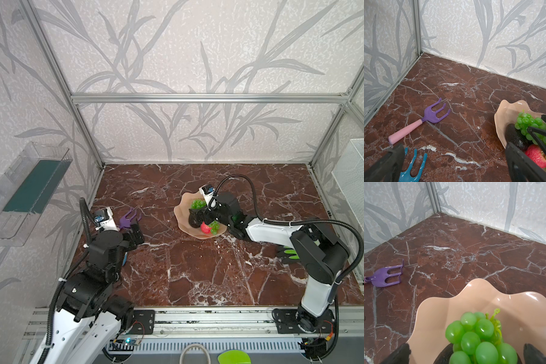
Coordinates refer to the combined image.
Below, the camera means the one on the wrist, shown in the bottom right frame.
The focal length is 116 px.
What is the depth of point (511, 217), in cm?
39.6
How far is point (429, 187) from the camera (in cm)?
52.6
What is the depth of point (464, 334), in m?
0.11
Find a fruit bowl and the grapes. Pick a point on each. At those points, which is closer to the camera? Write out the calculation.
Fruit bowl: pixel (527, 307), depth ~ 17.9 cm
Grapes: pixel (482, 350), depth ~ 9.4 cm
Compare the depths: 9.4 < 17.9
Closer to the camera: grapes
